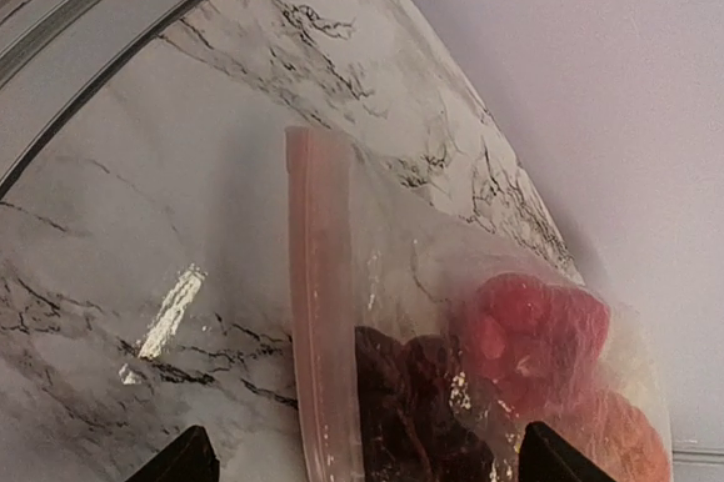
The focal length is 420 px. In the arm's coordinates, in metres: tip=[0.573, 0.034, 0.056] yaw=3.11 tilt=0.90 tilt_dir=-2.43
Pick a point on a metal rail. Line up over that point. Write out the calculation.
Metal rail: at (68, 36)
Spot straight below the gripper: (332, 437)
Offset right in the picture: about -0.073 m
Offset up in the picture: about 0.117 m
Picture right, in the arm's axes = (cos(yaw), sin(yaw)) = (cos(3.11), sin(3.11)) = (-1.000, 0.032)
Picture up, in the arm's axes = (-sin(yaw), cos(yaw)) = (-0.032, -1.000)
Move = offset right * picture right + offset up * picture up = -0.073 * (-1.000, 0.032) + 0.117 * (-0.032, -1.000) = (0.069, -0.119) m
Target = tip + move = (0.573, 0.034) + (0.069, -0.119) = (0.642, -0.085) m
Distance to move = sqrt(0.069^2 + (-0.119)^2) = 0.138 m
Lined up before the move (within 0.02 m)? 0.138 >= 0.02, so no
